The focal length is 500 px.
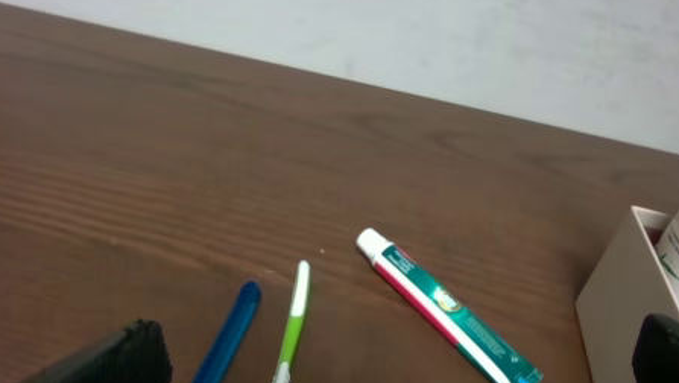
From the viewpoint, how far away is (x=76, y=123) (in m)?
0.442

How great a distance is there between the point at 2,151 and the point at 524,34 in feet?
1.669

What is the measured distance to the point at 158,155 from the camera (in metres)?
0.422

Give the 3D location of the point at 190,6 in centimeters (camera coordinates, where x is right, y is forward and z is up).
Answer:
(-17.4, 59.2, 21.9)

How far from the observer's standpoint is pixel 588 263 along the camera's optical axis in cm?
38.6

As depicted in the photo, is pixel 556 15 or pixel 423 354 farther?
pixel 556 15

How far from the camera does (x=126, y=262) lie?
12.79 inches

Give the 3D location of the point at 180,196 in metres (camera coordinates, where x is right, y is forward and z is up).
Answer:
(-0.118, 0.384, -0.003)

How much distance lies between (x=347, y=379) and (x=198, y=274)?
116 mm

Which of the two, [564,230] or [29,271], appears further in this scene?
[564,230]

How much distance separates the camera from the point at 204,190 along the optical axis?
394mm

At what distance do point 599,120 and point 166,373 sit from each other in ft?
2.004

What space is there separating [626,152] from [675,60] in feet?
0.390

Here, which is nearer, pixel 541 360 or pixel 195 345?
pixel 195 345

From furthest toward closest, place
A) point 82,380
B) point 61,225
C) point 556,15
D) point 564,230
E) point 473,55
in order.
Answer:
point 473,55 → point 556,15 → point 564,230 → point 61,225 → point 82,380

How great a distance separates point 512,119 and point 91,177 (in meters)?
0.457

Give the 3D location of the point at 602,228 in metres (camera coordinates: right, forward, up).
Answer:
(0.240, 0.428, -0.034)

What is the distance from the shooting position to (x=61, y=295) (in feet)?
0.980

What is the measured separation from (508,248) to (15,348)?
1.059 ft

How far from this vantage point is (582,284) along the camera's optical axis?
364 mm

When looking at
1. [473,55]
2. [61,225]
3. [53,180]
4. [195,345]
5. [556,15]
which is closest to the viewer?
[195,345]

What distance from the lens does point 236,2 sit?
579mm

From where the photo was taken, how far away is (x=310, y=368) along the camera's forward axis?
28.0 centimetres
